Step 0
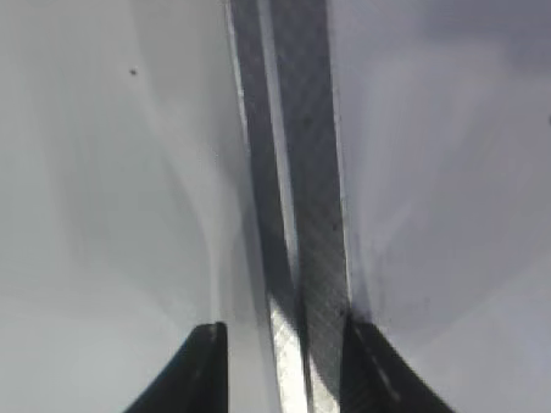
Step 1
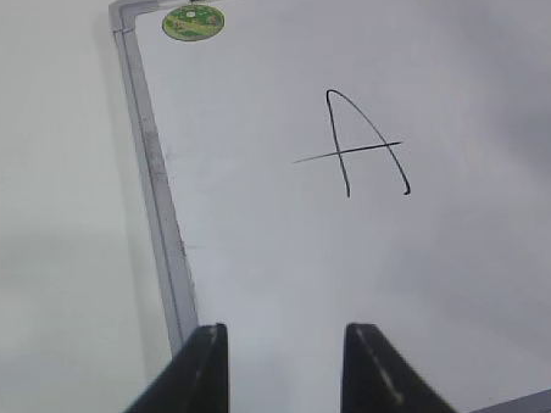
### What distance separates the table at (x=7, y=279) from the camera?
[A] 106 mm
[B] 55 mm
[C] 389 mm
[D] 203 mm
C

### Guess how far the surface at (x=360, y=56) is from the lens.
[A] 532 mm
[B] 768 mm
A

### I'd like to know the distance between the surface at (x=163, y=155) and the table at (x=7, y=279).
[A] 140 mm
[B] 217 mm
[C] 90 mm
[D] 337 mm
A

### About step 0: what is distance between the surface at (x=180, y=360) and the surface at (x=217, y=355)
7 mm

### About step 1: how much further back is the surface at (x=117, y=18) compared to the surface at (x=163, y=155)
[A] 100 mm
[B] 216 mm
A

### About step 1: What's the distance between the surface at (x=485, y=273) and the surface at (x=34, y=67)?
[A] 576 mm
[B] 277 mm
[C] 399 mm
C

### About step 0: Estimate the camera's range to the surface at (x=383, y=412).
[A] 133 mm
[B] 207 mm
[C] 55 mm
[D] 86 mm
D

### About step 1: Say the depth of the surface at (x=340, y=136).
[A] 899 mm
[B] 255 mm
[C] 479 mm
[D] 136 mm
C

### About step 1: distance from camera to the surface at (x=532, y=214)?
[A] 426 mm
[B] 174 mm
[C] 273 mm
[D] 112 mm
A

